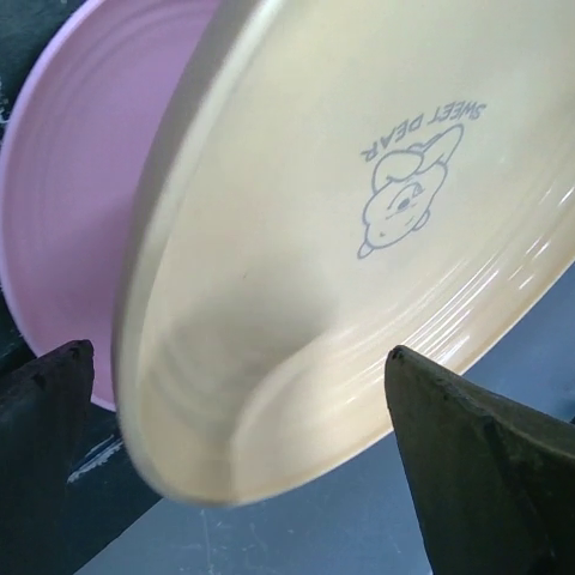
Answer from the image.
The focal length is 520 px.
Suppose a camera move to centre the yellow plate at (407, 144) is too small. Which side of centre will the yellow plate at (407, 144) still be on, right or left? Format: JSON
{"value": "right"}
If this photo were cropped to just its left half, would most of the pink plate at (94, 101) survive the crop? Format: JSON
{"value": "yes"}
